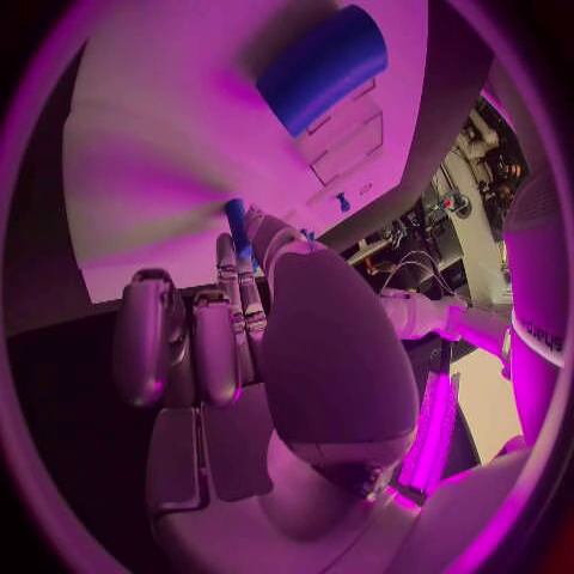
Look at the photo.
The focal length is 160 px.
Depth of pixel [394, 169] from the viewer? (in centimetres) 19.1 centimetres
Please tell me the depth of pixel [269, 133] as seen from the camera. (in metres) 0.092 metres
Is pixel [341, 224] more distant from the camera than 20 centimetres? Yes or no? yes
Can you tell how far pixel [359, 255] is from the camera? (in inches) 58.8 inches
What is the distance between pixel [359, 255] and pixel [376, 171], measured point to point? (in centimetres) 146.9 centimetres
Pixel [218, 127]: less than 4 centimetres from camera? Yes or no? no
